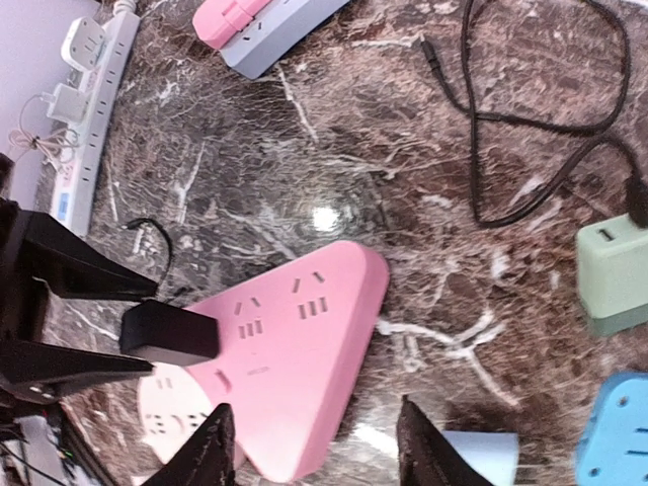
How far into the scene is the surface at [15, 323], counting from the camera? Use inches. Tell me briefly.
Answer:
The camera sees the surface at [15, 323] at a depth of 5.0 inches.
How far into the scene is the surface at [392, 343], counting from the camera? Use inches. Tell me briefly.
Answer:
The camera sees the surface at [392, 343] at a depth of 7.2 inches.
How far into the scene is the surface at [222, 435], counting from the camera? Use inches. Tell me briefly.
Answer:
The camera sees the surface at [222, 435] at a depth of 3.3 inches.
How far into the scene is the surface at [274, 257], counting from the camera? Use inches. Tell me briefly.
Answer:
The camera sees the surface at [274, 257] at a depth of 8.8 inches.
